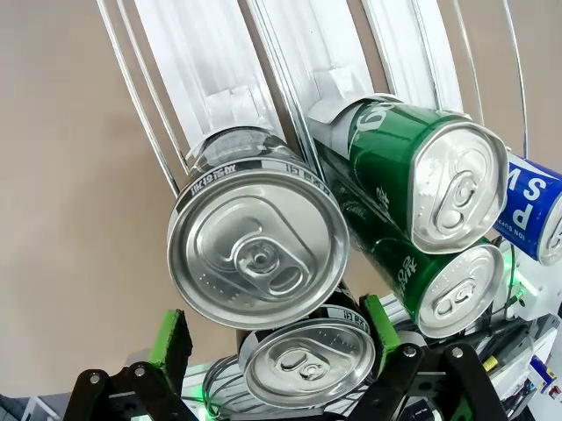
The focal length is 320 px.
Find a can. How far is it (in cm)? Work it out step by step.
Position in the image: (258, 236)
Edge pixels: (180, 194), (340, 278)
Apparent size = sqrt((340 - 180)^2 + (278 - 194)^2) = 181 px
Actual size: about 5.4 cm
Distance from the camera = focal length * actual size / apparent size = 320 * 5.4 / 181 = 9.5 cm
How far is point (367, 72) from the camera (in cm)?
20.7
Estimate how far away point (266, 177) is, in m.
0.084
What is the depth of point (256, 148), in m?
0.097
